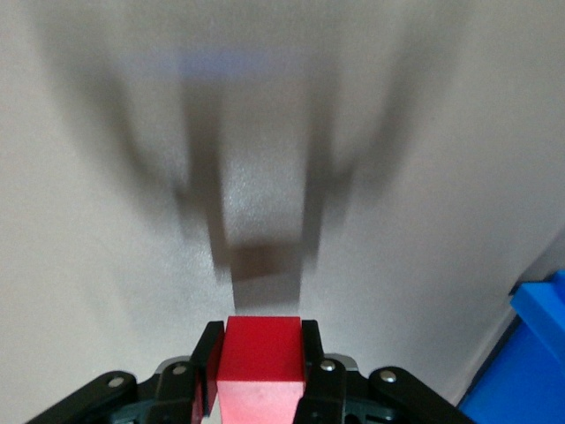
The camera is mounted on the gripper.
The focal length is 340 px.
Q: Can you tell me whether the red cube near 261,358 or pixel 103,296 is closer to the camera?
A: The red cube near 261,358.
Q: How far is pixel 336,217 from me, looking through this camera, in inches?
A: 6.2 in.
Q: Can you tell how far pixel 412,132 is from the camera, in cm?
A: 13.8 cm.
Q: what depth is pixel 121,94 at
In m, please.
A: 0.118 m.
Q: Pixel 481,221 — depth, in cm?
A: 16.8 cm.
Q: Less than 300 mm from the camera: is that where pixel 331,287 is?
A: Yes.
